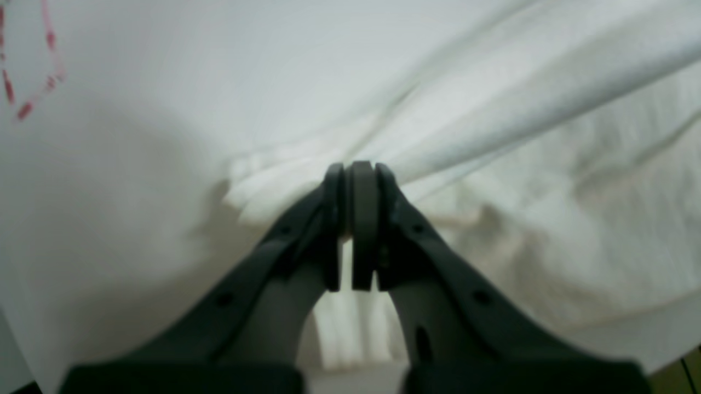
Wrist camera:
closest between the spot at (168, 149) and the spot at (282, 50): spot at (282, 50)
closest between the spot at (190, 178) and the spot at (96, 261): spot at (190, 178)
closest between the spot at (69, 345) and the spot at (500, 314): spot at (500, 314)
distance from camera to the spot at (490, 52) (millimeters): 162
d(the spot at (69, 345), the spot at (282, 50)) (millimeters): 331
